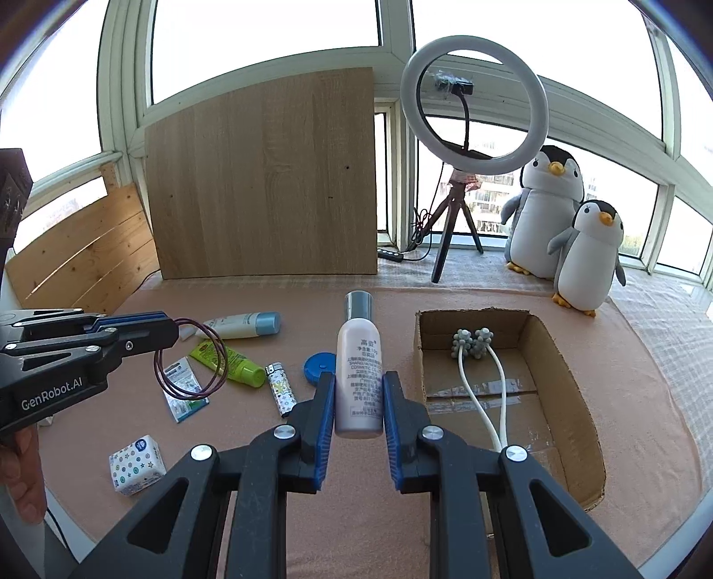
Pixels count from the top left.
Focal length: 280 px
Query: Where along the depth axis is point (546, 466), counting from the camera? Measure in cm. Leave out the unit.
Result: 20.1
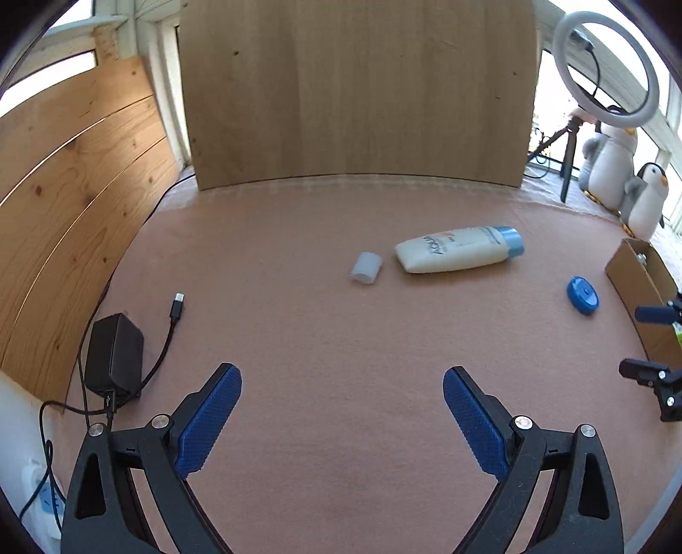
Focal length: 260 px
Query: Where along the depth axis is point (325, 230), counting from the camera? Measure in cm. Leave out the unit.
Result: 30.3
